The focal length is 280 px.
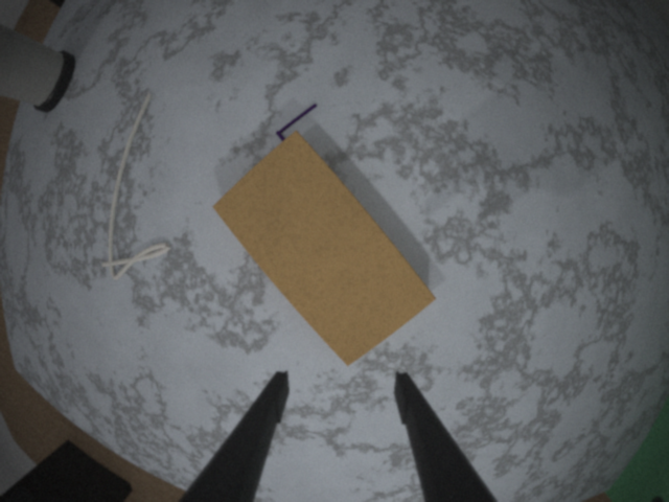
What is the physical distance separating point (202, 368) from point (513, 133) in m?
0.35

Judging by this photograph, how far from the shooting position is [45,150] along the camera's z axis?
218 mm

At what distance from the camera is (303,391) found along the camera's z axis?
0.23 m

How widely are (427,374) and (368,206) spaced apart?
0.15 metres

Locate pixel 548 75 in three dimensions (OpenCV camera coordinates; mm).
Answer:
(209, -171, 185)

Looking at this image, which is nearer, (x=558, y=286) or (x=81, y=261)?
(x=558, y=286)

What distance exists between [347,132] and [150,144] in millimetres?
180

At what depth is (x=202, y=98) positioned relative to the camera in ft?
0.67

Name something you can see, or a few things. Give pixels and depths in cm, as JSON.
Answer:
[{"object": "hex key", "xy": [293, 121], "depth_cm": 20.1}, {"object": "box", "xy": [323, 249], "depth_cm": 19.0}]

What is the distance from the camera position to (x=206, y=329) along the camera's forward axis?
225 mm

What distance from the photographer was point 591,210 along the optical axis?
7.72 inches

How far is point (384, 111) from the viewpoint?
0.20m

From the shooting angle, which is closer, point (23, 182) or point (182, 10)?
point (182, 10)

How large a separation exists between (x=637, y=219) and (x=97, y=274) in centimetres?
60.2

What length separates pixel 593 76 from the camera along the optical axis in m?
0.18

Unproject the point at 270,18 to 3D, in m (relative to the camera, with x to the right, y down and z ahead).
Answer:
(-0.059, -0.212, 0.194)

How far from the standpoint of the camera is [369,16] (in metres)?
0.19

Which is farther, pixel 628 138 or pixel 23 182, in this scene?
pixel 23 182
